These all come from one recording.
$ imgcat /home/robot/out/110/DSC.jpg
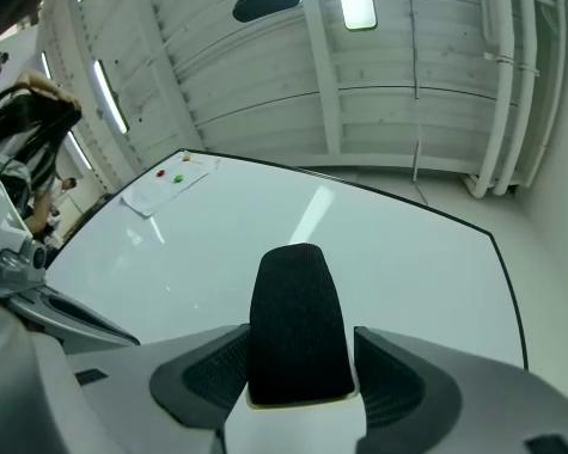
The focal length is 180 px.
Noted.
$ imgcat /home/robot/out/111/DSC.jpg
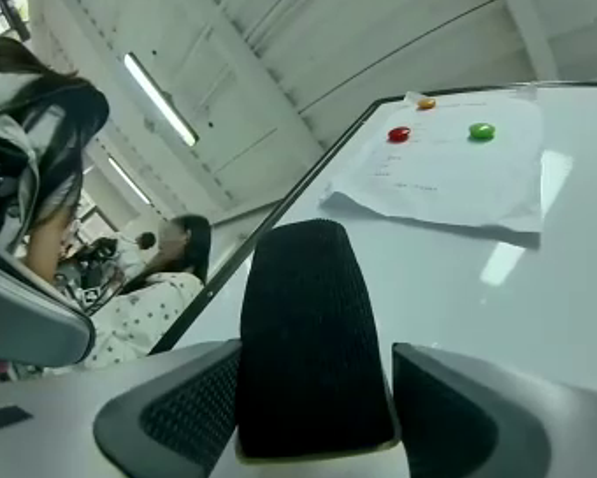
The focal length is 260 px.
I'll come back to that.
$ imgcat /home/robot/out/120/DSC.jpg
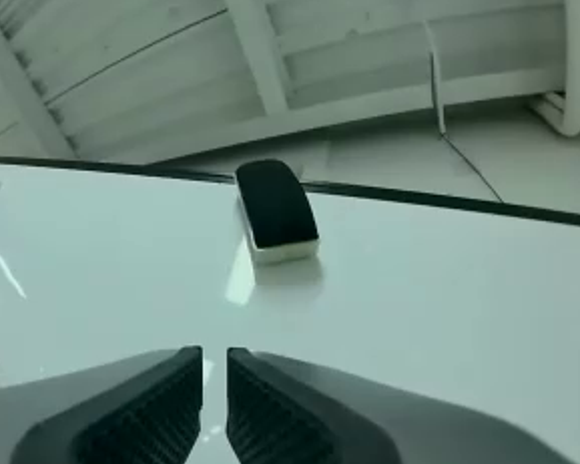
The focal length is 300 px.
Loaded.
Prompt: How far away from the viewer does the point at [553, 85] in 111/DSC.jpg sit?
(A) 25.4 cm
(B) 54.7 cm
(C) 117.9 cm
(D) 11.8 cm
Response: (A)

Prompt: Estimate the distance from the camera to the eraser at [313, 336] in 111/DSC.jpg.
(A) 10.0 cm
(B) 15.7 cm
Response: (A)

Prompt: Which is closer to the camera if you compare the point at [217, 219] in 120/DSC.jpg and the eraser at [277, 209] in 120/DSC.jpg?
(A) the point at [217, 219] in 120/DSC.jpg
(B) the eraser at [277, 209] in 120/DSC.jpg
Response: (B)

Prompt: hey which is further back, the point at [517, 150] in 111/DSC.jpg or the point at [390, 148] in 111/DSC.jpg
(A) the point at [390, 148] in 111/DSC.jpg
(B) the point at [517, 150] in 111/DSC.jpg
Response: (A)

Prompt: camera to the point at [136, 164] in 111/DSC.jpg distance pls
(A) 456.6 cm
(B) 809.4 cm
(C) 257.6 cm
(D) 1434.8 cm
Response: (A)

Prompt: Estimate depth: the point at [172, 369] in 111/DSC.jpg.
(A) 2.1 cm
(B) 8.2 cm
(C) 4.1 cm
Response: (B)

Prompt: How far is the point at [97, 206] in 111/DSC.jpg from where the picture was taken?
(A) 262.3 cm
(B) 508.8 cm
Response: (B)

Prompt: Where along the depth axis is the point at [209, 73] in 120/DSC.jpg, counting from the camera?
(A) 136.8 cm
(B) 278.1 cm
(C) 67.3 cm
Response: (A)

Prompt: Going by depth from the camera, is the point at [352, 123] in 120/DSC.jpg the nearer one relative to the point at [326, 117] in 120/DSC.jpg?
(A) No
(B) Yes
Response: (A)

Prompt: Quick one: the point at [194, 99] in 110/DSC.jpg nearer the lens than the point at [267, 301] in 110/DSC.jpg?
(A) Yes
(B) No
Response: (B)

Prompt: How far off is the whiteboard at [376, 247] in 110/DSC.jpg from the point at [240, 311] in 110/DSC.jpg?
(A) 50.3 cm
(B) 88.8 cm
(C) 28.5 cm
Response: (C)

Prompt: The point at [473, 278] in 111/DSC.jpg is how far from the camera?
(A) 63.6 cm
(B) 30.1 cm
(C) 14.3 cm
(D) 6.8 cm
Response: (C)

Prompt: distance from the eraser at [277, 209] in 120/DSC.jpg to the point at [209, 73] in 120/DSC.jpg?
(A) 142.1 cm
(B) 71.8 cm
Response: (A)

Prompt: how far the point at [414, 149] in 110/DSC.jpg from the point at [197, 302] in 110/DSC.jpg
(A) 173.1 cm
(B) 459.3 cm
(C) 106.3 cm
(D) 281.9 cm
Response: (A)

